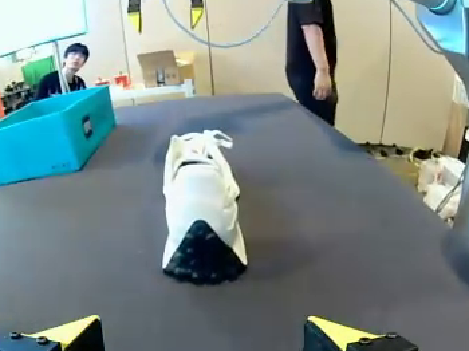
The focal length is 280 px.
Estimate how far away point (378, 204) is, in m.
0.389
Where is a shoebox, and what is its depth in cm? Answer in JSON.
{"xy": [51, 137], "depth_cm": 52.7}
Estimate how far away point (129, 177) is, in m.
0.527
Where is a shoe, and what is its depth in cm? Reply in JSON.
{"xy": [205, 251], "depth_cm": 26.9}
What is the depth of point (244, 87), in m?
2.277
